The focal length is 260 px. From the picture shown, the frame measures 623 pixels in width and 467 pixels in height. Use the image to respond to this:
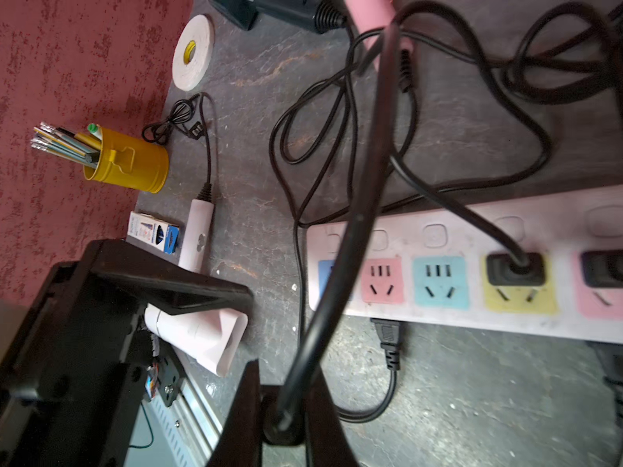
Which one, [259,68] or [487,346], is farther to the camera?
[259,68]

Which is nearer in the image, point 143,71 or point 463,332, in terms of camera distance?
point 463,332

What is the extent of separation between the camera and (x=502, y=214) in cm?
18.3

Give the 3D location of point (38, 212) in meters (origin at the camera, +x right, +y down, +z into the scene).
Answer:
(-0.564, -0.040, 0.484)

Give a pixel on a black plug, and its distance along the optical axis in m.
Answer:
(279, 421), 0.068 m

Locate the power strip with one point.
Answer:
[474, 236]

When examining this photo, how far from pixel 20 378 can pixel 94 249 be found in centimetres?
5.7

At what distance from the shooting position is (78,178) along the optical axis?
51.1 cm

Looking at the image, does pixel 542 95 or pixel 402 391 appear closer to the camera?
pixel 542 95

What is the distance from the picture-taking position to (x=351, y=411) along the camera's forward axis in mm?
259

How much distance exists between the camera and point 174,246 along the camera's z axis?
17.15 inches

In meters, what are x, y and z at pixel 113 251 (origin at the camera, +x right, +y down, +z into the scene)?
(-0.106, 0.009, 0.130)

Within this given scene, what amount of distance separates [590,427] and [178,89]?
650mm

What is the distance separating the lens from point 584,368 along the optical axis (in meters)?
0.182

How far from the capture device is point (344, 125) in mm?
281

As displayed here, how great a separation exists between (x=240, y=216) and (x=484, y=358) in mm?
298

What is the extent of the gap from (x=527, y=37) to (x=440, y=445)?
0.288 metres

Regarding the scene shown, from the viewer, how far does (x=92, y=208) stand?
1.823 ft

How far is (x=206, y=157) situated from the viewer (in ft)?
1.382
